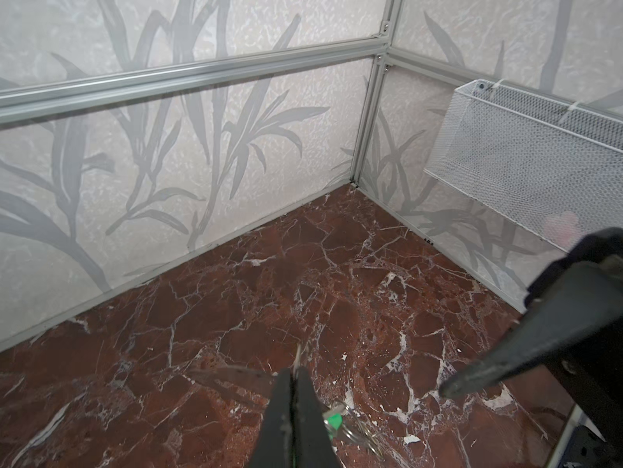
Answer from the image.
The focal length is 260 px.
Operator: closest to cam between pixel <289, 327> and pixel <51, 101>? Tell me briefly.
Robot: Pixel <51, 101>, by the look of it.
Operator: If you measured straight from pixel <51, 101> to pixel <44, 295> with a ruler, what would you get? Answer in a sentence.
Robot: I'd say 38.2 cm.
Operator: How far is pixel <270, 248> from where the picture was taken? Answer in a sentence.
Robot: It's about 69.7 cm away.
